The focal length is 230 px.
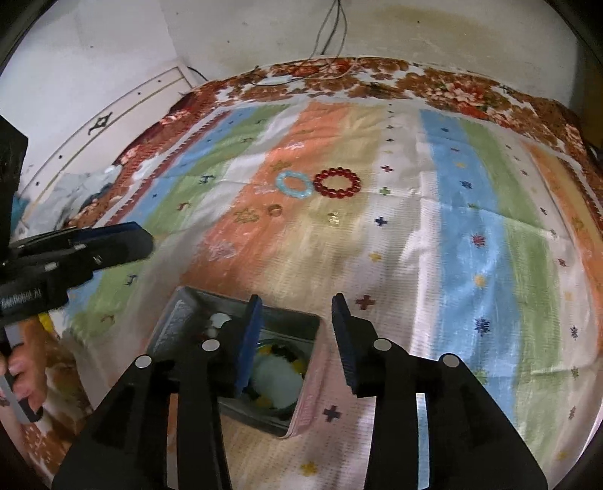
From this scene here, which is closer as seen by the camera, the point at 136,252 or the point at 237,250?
the point at 136,252

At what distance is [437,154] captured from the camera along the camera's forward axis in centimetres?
35.0

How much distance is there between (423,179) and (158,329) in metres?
0.390

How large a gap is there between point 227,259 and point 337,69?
0.877 metres

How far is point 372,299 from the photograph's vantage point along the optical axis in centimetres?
22.5

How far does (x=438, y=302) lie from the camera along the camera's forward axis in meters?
0.206

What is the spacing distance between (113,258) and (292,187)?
0.293 meters

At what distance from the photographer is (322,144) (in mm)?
426

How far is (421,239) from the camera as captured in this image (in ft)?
0.838

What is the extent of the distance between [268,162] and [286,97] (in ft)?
1.409

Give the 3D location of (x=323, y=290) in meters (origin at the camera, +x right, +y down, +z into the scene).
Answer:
(0.025, 0.046, 0.242)

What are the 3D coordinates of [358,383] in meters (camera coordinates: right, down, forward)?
(0.018, 0.043, 0.063)

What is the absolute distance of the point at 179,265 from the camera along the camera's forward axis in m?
0.290

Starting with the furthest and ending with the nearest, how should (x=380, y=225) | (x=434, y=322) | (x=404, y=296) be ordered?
(x=380, y=225) → (x=404, y=296) → (x=434, y=322)

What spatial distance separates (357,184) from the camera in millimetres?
330

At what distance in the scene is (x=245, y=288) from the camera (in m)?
0.257

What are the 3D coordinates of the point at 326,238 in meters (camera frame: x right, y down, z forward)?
(0.031, -0.010, 0.284)

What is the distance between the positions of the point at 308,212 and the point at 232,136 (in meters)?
0.370

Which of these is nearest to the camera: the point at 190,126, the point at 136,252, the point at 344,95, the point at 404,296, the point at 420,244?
the point at 136,252

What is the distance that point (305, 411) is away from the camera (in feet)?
0.427

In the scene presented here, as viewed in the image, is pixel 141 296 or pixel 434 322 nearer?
pixel 434 322

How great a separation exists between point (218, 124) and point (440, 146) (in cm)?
62.3

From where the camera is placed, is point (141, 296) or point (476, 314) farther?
point (141, 296)
